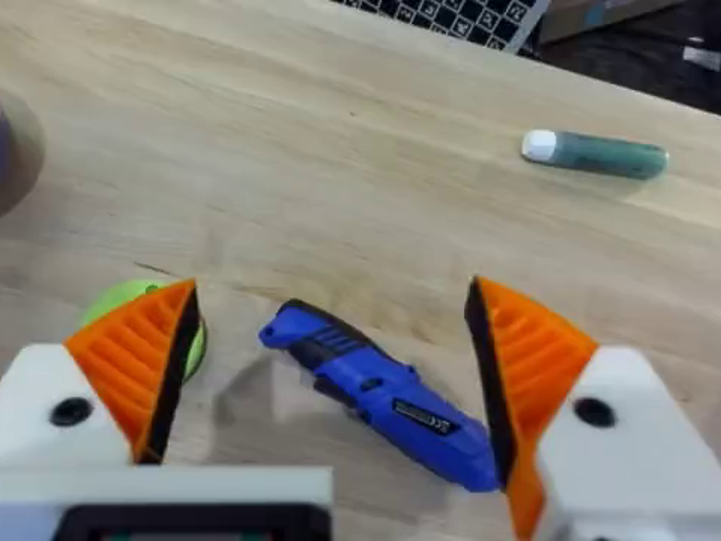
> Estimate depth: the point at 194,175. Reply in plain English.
18.3 inches or so.
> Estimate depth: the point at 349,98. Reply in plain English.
20.4 inches or so.
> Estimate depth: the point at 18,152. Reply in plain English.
17.4 inches or so.
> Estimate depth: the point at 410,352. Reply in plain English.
17.9 inches or so.
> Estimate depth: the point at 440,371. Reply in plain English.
17.9 inches or so.
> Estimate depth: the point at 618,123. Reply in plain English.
22.3 inches or so.
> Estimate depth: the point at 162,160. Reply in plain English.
Roughly 18.2 inches.
